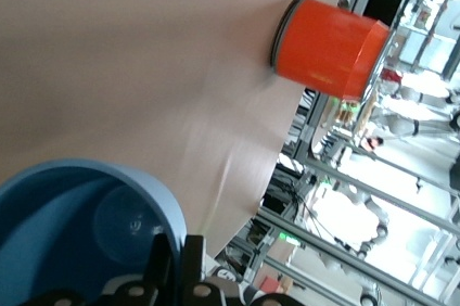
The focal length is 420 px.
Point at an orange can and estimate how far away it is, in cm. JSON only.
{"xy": [328, 47], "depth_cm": 82.2}
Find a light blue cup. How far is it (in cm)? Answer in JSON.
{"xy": [73, 225], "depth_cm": 20.1}
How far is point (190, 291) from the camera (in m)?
0.121
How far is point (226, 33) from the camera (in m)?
0.650
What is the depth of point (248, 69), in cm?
81.5
